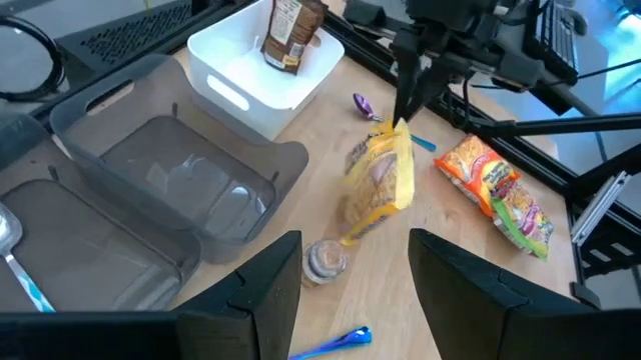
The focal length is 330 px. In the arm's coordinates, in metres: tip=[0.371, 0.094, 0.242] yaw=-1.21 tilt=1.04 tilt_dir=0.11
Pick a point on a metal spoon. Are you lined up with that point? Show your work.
Metal spoon: pixel (10, 223)
Spot straight below the gripper: (229, 354)
Offset right in the image ~ -0.196 m
Offset up in the image ~ 0.081 m
Image right, in the arm's axes = (cos(yaw), sin(yaw)) = (cos(-1.21), sin(-1.21)) = (0.353, -0.936)
Image up, in the arm's axes = (-sin(yaw), cos(yaw)) = (0.936, 0.353)
Move = offset right * image right + offset up * image up = -0.196 * (0.353, -0.936) + 0.081 * (0.936, 0.353) = (0.007, 0.212) m
Goal = tip + move = (0.371, 0.094) + (0.007, 0.212) = (0.378, 0.306) m
Distance to move = sqrt(0.007**2 + 0.212**2) = 0.212 m
Lined up (within 0.02 m)? 0.212 >= 0.02, so no
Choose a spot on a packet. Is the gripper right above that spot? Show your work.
Packet: pixel (294, 21)
Spot straight below the gripper: (229, 354)
Offset right in the image ~ 0.003 m
Offset up in the image ~ 0.399 m
Image right, in the arm's axes = (cos(yaw), sin(yaw)) = (cos(-1.21), sin(-1.21)) = (0.353, -0.936)
Image up, in the arm's axes = (-sin(yaw), cos(yaw)) = (0.936, 0.353)
Move = offset right * image right + offset up * image up = 0.003 * (0.353, -0.936) + 0.399 * (0.936, 0.353) = (0.375, 0.138) m
Goal = tip + move = (0.371, 0.094) + (0.375, 0.138) = (0.746, 0.232) m
Distance to move = sqrt(0.375**2 + 0.138**2) = 0.400 m
Lined up (within 0.02 m)? 0.400 >= 0.02, so no
